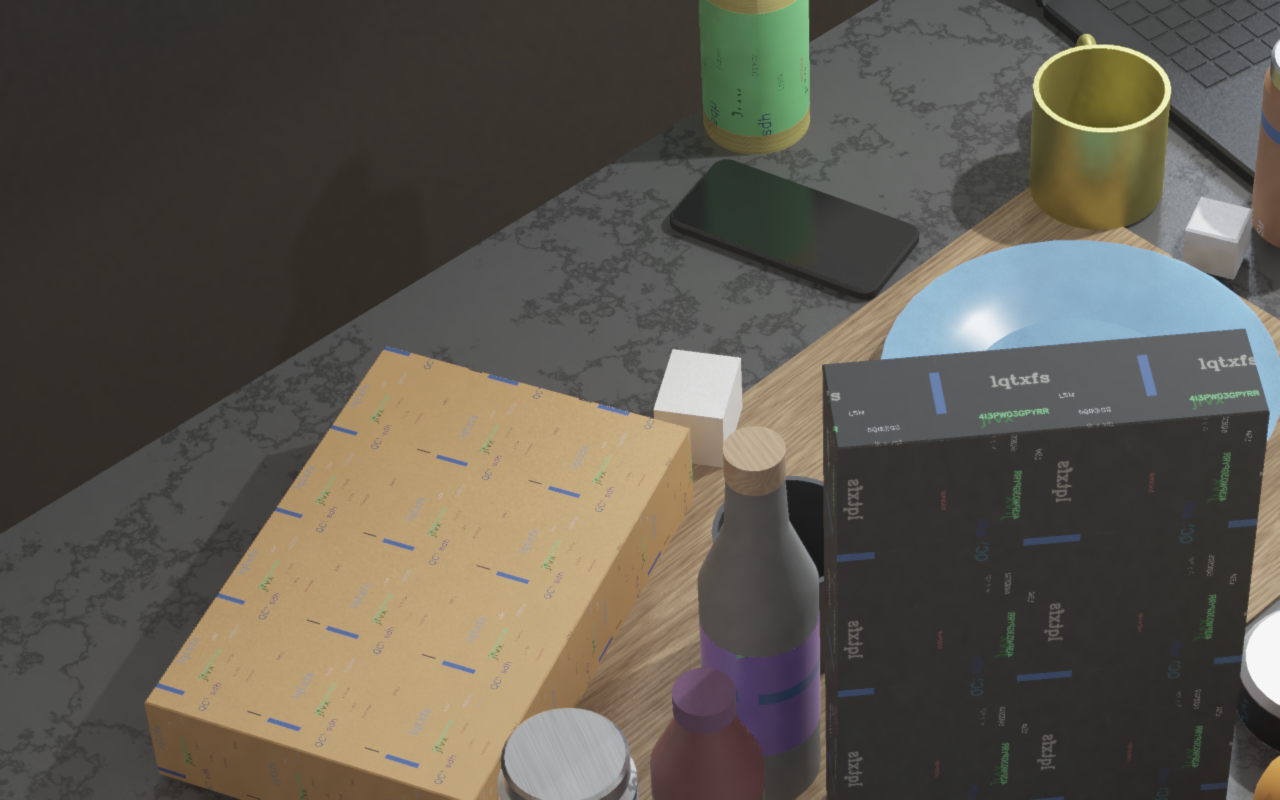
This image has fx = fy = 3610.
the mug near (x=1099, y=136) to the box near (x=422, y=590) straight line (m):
0.5
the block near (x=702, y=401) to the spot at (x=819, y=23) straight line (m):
0.6
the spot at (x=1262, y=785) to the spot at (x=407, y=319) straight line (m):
0.6
